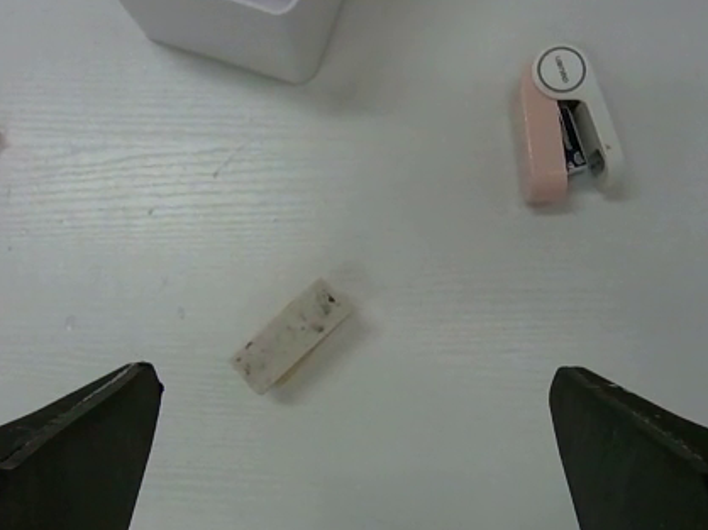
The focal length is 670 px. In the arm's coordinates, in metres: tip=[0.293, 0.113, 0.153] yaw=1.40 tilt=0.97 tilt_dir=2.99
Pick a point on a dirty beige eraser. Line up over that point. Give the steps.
Dirty beige eraser: at (315, 314)
Where the gripper would land: (366, 373)
Gap right in the image: about -0.021 m
Gap up in the image: about 0.026 m
Image right, in the arm's axes = (cos(yaw), sin(yaw)) = (cos(1.40), sin(1.40)) = (0.170, 0.985)
Image up, in the arm's axes = (-sin(yaw), cos(yaw)) = (-0.985, 0.170)
Move = gap right * image right + gap up * image up = -0.021 * (0.170, 0.985) + 0.026 * (-0.985, 0.170) = (-0.029, -0.016) m
New position = tip + move = (0.293, 0.113) + (-0.029, -0.016) = (0.264, 0.097) m
Distance to move = sqrt((-0.029)^2 + (-0.016)^2) = 0.033 m
Lined up already (within 0.02 m)? 0.033 >= 0.02, so no
